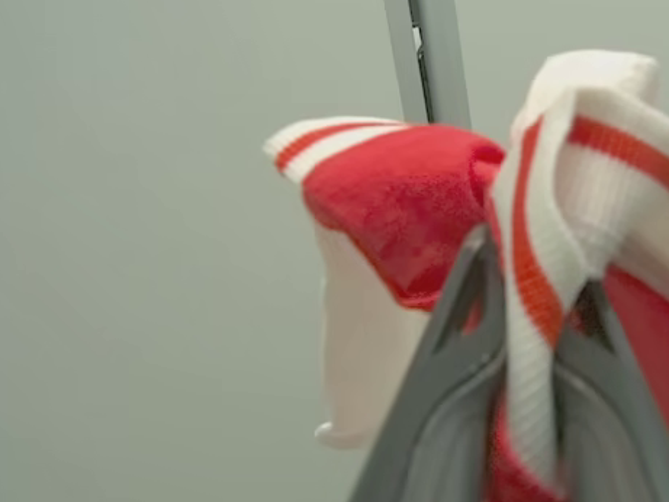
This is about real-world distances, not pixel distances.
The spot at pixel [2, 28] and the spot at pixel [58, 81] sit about 4.8 cm from each other.
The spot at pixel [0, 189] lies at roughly 55.2 cm from the camera.
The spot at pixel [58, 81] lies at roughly 55.7 cm from the camera.
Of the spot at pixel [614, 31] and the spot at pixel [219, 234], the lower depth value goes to the spot at pixel [219, 234].
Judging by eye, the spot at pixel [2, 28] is 53.6 cm from the camera.
